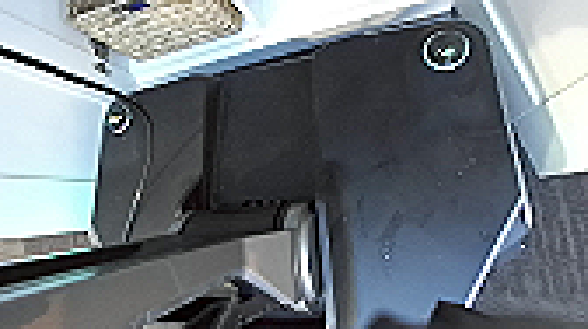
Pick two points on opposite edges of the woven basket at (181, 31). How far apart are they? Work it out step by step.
Physical span: about 32.5 cm
Edge pixels: (82, 31), (239, 31)
Apparent span = 239 - 82 = 157 px
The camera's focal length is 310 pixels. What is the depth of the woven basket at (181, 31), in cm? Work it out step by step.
Distance = focal length * physical span / apparent span = 310 * 32.5 / 157 = 64.2 cm
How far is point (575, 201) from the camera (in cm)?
54.8
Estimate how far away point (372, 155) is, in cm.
39.8
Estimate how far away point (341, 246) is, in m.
0.38
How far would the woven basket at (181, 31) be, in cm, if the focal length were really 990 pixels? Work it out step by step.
Distance = focal length * physical span / apparent span = 990 * 32.5 / 157 = 204.9 cm
